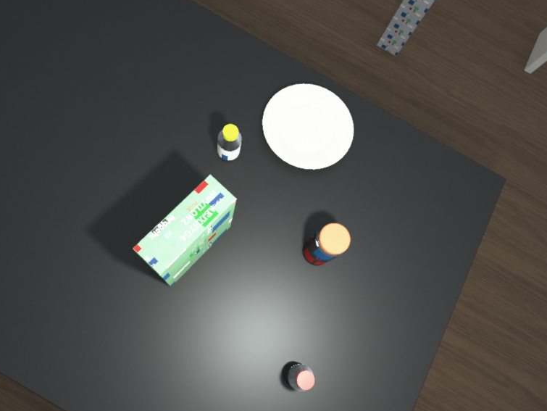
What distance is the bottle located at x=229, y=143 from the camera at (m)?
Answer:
0.872
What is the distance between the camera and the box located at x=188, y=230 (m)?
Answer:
0.692
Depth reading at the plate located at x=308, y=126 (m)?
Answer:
1.001
